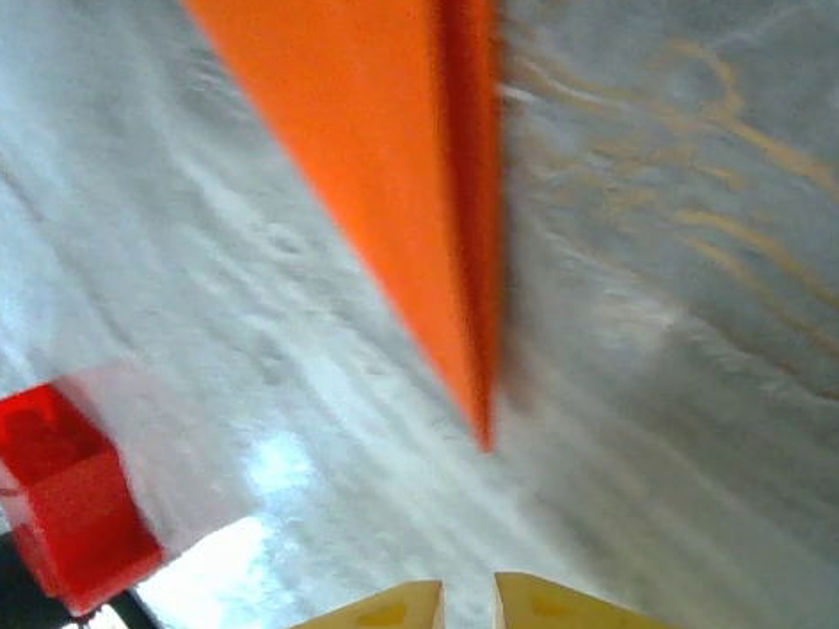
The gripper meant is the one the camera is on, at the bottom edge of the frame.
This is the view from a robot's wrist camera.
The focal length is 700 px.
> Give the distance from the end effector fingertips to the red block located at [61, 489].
Approximately 19.9 centimeters
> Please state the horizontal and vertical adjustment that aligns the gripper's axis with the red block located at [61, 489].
13.8 centimeters to the left, 7.3 centimeters down
